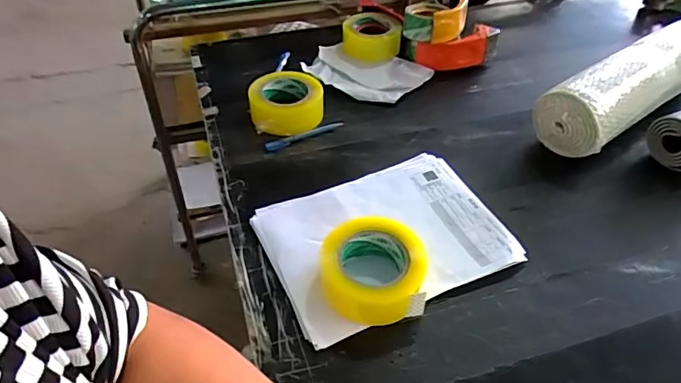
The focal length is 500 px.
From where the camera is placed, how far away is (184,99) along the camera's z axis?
1.42 metres

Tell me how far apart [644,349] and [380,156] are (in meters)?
0.43

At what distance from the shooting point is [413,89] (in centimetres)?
91.6

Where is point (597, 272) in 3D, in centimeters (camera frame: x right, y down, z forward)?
(32.9, 10.4, 63.9)

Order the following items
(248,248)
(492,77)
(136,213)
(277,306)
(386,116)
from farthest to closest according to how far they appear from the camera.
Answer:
(136,213), (492,77), (386,116), (248,248), (277,306)

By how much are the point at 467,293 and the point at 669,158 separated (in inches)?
16.95

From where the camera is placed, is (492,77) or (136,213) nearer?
(492,77)

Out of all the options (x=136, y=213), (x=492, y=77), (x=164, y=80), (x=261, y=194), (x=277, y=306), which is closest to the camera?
(x=277, y=306)

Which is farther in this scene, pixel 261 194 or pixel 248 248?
pixel 261 194

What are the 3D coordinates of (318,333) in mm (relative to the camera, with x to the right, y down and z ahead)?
(-25, 160, 561)

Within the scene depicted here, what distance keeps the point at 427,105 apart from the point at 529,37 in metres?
0.39

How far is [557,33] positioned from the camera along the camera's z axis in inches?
43.03

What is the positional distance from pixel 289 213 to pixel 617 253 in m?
0.45

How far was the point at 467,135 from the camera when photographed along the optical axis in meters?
0.83

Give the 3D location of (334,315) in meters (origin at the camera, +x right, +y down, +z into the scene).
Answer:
(-0.007, 0.143, 0.574)

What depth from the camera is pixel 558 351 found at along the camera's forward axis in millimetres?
559

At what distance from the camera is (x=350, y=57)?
100.4 centimetres

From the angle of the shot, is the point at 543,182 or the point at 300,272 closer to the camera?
the point at 300,272

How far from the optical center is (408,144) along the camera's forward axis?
0.81 m

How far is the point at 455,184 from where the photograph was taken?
2.415ft

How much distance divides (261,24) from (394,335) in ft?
2.62

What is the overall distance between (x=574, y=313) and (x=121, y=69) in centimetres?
255.3

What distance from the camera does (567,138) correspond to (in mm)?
759
